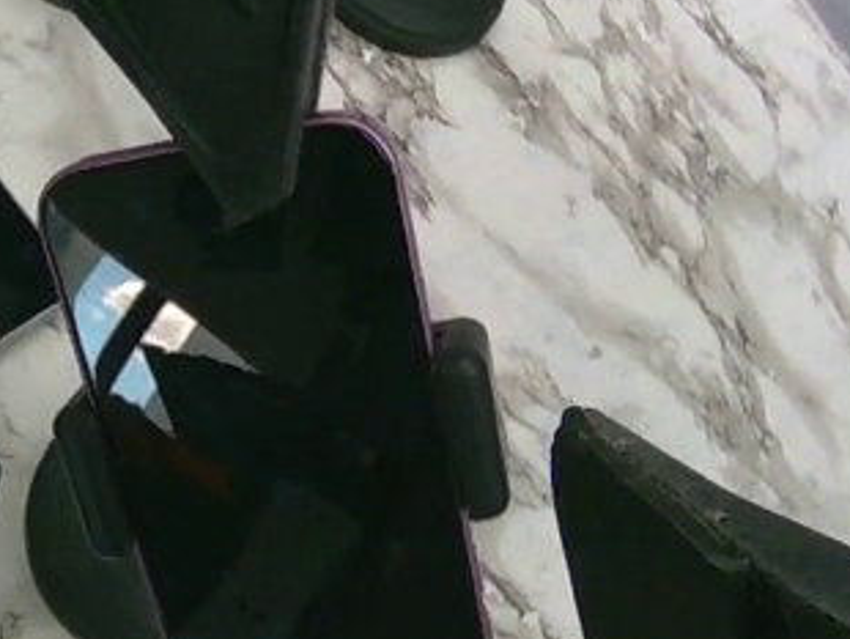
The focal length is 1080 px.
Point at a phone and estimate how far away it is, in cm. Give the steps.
Location: (259, 352)
Endpoints: (118, 490), (438, 427)
Size in pixels = √((438 - 118)² + (490 - 427)²) = 326 px
Real size ≈ 6.6 cm
Distance from the camera = focal length × real size / size in pixels = 1080 × 6.6 / 326 = 21.9 cm
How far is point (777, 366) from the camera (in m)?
0.55
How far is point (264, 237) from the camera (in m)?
0.20
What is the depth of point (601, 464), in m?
0.12
